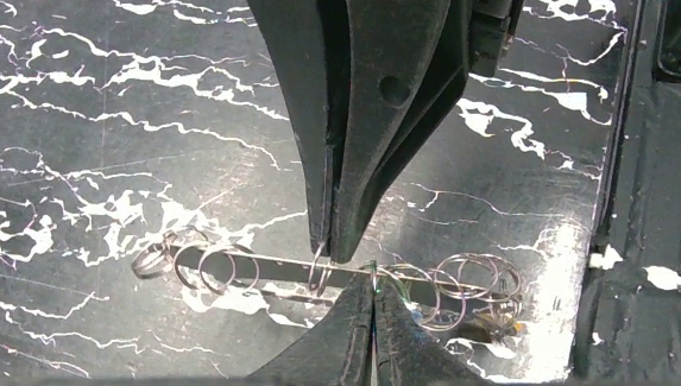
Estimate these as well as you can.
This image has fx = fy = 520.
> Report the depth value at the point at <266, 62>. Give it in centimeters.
It's about 36.1 centimeters away.
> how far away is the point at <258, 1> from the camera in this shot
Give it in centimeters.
Roughly 12.1 centimeters from the viewpoint.
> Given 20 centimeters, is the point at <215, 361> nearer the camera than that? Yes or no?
no
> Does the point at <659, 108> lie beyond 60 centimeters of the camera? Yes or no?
no
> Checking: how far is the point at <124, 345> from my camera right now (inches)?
Looks like 11.5 inches.
